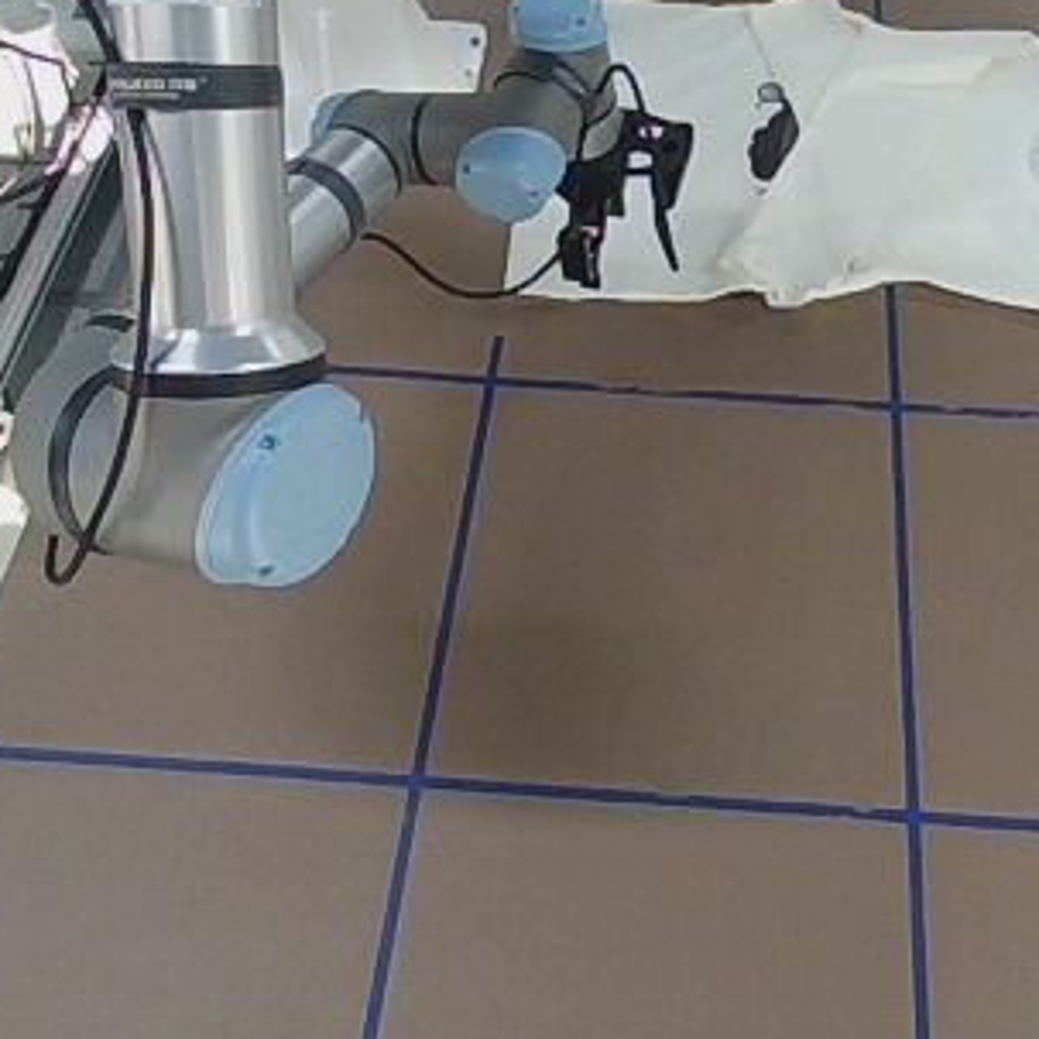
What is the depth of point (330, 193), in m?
0.941
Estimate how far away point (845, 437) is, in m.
1.213
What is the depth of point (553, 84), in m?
0.984
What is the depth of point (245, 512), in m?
0.663
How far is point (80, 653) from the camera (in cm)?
108.3
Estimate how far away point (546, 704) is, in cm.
105.8
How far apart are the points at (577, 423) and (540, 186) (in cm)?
31.2
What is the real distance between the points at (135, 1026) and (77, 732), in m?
0.243
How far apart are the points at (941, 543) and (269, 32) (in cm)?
73.7
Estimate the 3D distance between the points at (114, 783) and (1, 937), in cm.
13.0
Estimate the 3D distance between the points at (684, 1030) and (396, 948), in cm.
22.2
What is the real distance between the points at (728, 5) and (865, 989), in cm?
114.6
